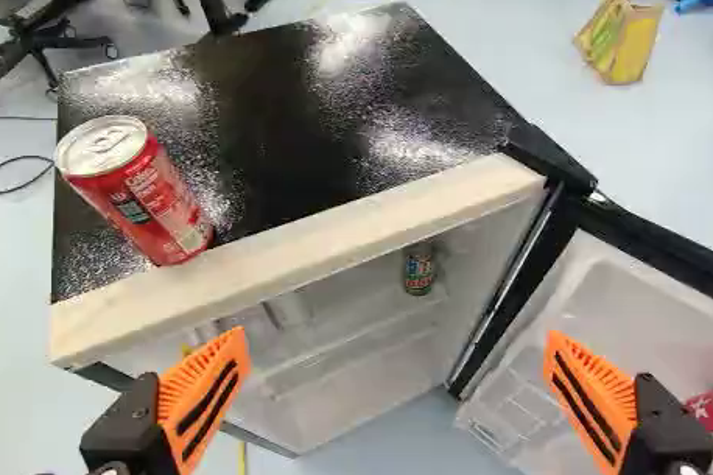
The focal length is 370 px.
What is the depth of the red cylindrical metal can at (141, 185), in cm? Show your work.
Real size ≈ 5.5 cm
Endpoints: (104, 216), (170, 163)
Apparent size = √((170 − 104)² + (216 − 163)²) = 85 px
Depth = focal length × real size ÷ apparent size = 370 × 5.5 ÷ 85 = 23.9 cm
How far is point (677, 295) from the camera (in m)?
0.339
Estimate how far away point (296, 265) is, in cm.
30.8
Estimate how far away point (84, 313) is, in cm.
29.1
